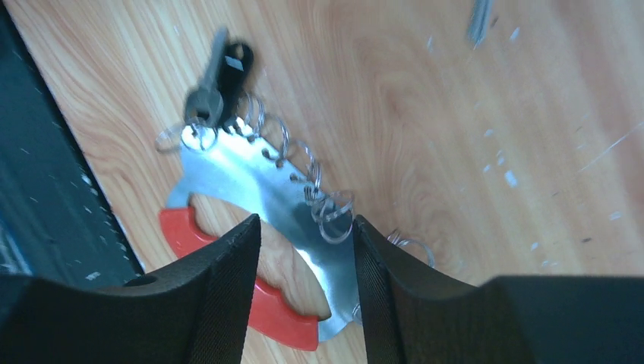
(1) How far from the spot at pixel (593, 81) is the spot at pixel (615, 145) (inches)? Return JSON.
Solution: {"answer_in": 1.3}
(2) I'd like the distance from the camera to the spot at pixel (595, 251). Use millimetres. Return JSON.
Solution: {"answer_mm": 166}
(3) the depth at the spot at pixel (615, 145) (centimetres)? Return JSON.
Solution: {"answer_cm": 15.8}
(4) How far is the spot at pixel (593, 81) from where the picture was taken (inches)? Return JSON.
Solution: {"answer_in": 6.1}
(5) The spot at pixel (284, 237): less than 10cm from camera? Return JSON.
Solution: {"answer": false}
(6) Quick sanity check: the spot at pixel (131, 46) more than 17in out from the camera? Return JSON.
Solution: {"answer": false}
